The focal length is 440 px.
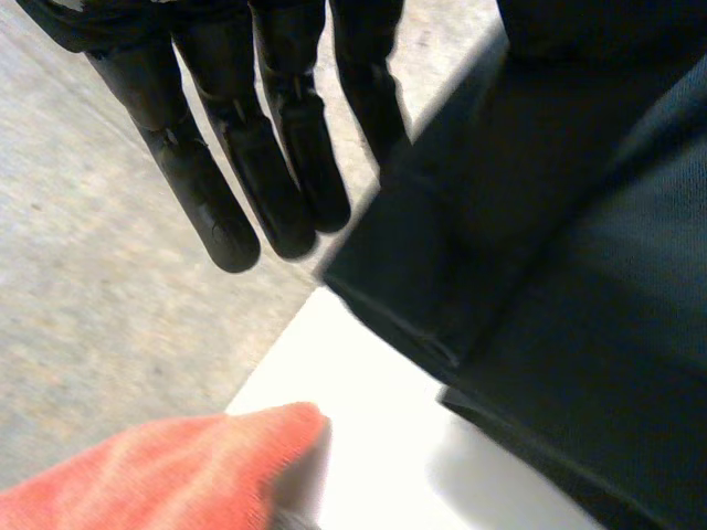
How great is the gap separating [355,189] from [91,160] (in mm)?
336

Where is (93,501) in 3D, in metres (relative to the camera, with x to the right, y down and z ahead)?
(-0.156, 0.139, 0.256)

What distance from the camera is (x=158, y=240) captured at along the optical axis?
20.69 inches

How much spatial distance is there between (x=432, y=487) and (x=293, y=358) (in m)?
0.29

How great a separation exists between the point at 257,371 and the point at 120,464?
279 millimetres

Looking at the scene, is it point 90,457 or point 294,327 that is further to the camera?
point 294,327

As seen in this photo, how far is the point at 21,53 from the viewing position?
0.47 meters

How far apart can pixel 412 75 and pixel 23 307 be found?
1.992 ft

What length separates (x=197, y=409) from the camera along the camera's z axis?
21.25 inches

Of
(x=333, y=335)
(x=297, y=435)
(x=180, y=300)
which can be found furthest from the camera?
(x=180, y=300)

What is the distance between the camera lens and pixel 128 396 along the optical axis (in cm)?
50.9

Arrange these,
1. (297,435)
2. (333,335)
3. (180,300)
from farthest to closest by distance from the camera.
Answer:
(180,300) > (333,335) > (297,435)

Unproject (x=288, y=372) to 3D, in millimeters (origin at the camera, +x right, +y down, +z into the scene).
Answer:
(-71, 112, 467)

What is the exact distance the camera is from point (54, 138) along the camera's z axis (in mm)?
483

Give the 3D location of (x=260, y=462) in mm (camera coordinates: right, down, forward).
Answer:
(-49, 101, 226)

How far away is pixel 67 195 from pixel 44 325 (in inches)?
5.78

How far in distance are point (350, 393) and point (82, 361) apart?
1.137ft

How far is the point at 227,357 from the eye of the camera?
556mm

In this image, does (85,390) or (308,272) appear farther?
(308,272)

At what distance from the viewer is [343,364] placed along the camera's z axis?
37.5 cm

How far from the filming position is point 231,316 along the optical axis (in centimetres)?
56.0

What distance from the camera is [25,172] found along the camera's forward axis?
0.47m
